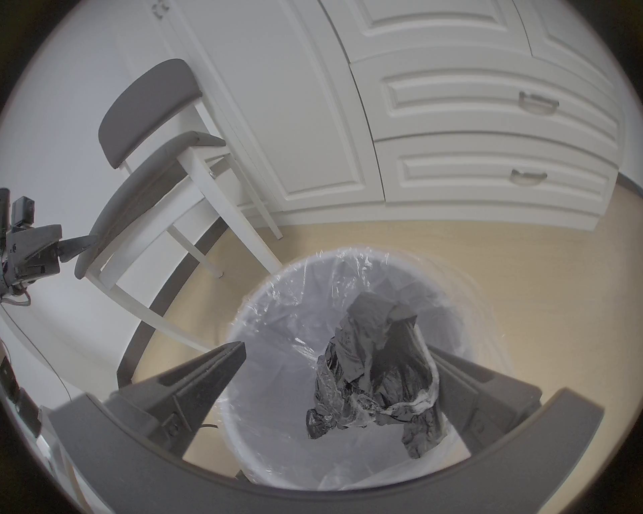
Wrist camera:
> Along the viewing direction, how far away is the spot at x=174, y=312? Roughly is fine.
69 centimetres.
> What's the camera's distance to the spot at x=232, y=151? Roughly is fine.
52 centimetres.
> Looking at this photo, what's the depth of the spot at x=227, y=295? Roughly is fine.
61 centimetres.
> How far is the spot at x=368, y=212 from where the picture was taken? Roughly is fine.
56 centimetres.
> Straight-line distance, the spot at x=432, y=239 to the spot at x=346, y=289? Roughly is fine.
39 centimetres.
